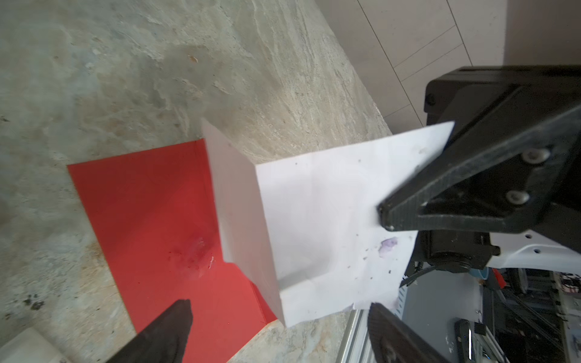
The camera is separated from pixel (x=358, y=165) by nine centimetres.
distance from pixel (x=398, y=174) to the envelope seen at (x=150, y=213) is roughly twenty-one centimetres
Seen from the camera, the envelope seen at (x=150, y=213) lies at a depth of twenty centimetres.
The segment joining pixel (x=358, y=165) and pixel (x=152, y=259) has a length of twenty centimetres.
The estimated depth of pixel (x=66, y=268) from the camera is sixteen centimetres.
